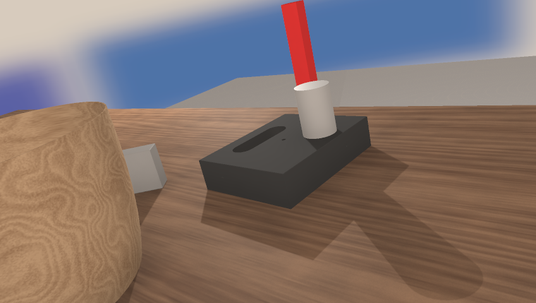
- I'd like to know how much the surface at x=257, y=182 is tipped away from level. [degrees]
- 90 degrees.
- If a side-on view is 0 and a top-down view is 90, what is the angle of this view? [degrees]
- 20 degrees.
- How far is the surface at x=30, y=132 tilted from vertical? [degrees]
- 1 degree.
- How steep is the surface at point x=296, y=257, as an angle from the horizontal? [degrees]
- 0 degrees.
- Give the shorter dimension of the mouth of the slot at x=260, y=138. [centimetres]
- 2.4 cm.
